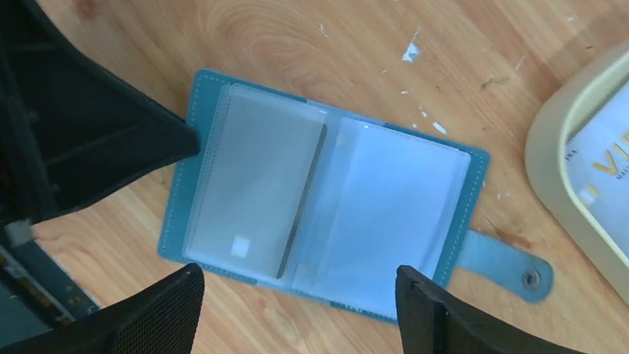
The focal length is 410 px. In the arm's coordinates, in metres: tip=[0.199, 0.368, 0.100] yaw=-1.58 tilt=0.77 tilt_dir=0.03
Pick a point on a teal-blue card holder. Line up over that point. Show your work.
Teal-blue card holder: at (324, 205)
Going straight down, the gripper lands at: (309, 244)
Gap right in the picture ≈ 0.008 m
Gap up in the picture ≈ 0.021 m
Picture right, in the arm's axes = (cos(yaw), sin(yaw)) = (cos(-1.58), sin(-1.58)) = (-0.009, -1.000)
Picture up, in the arm's axes = (-sin(yaw), cos(yaw)) = (1.000, -0.009)
Move = gap right × picture right + gap up × picture up = 0.008 × (-0.009, -1.000) + 0.021 × (1.000, -0.009) = (0.021, -0.008) m
Target = tip + move = (0.199, 0.368) + (0.021, -0.008) = (0.220, 0.360) m
Length of the move = √(0.021² + (-0.008)²) = 0.022 m
Lined up to begin with (within 0.02 m)? 0.022 ≥ 0.02, so no
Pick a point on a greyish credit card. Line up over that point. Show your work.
Greyish credit card: at (249, 200)
Going straight down, the gripper lands at: (309, 244)
Gap right in the picture ≈ -0.033 m
Gap up in the picture ≈ 0.024 m
Picture right, in the arm's axes = (cos(yaw), sin(yaw)) = (cos(-1.58), sin(-1.58)) = (-0.009, -1.000)
Picture up, in the arm's axes = (-sin(yaw), cos(yaw)) = (1.000, -0.009)
Move = gap right × picture right + gap up × picture up = -0.033 × (-0.009, -1.000) + 0.024 × (1.000, -0.009) = (0.024, 0.033) m
Target = tip + move = (0.199, 0.368) + (0.024, 0.033) = (0.223, 0.401) m
Length of the move = √(0.024² + 0.033²) = 0.041 m
Lined up to begin with (within 0.02 m)? 0.041 ≥ 0.02, so no
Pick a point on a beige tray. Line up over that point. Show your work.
Beige tray: at (553, 158)
Going straight down, the gripper lands at: (309, 244)
Gap right in the picture ≈ 0.108 m
Gap up in the picture ≈ 0.044 m
Picture right, in the arm's axes = (cos(yaw), sin(yaw)) = (cos(-1.58), sin(-1.58)) = (-0.009, -1.000)
Picture up, in the arm's axes = (-sin(yaw), cos(yaw)) = (1.000, -0.009)
Move = gap right × picture right + gap up × picture up = 0.108 × (-0.009, -1.000) + 0.044 × (1.000, -0.009) = (0.043, -0.108) m
Target = tip + move = (0.199, 0.368) + (0.043, -0.108) = (0.242, 0.260) m
Length of the move = √(0.043² + (-0.108)²) = 0.116 m
Lined up to begin with (within 0.02 m)? 0.116 ≥ 0.02, so no
